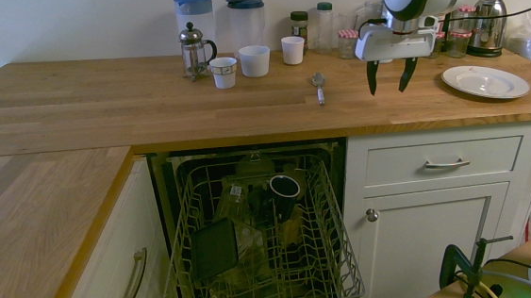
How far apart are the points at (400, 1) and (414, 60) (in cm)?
26.6
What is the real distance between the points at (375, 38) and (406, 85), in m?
0.172
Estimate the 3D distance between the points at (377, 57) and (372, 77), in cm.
5.5
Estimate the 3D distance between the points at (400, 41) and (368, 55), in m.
0.086
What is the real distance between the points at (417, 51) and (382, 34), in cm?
11.4
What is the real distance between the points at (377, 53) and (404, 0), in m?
0.200
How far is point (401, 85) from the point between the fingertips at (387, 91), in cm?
4.2
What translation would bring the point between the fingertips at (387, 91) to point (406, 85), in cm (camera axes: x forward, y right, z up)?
-0.3, 4.7, 1.4
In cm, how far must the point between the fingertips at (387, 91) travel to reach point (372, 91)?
5.0
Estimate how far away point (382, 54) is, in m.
0.887
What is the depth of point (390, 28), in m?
0.854
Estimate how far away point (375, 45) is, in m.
0.871
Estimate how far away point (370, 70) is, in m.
0.917
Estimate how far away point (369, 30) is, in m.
0.852
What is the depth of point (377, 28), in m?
0.862
